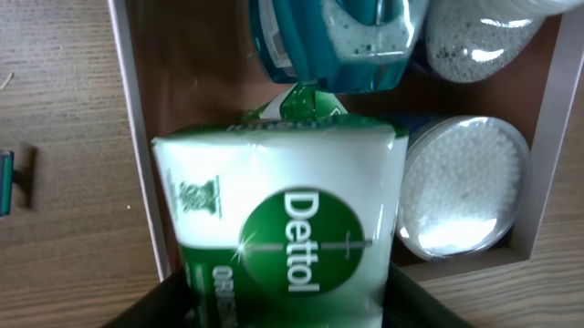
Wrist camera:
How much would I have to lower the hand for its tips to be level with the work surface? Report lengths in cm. 12.4cm
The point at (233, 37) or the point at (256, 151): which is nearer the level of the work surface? the point at (233, 37)
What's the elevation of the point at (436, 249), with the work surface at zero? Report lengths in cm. 8.1cm
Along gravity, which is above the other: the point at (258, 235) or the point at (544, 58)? the point at (258, 235)
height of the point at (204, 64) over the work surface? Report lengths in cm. 0.0cm
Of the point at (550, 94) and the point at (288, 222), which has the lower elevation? the point at (550, 94)
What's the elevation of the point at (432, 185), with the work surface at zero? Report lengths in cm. 8.3cm
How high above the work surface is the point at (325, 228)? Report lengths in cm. 14.9cm
